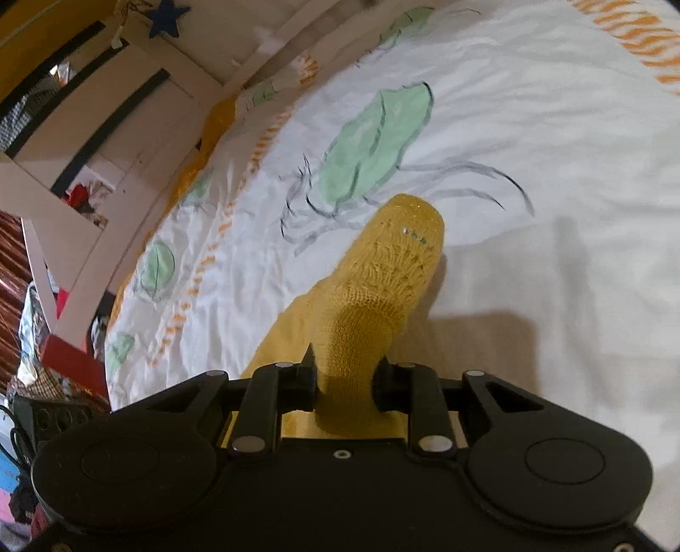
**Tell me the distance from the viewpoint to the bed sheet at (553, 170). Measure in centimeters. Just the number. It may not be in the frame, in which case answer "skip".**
17.7

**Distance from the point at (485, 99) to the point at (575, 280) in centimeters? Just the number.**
22.5

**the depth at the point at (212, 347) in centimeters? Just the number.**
39.9

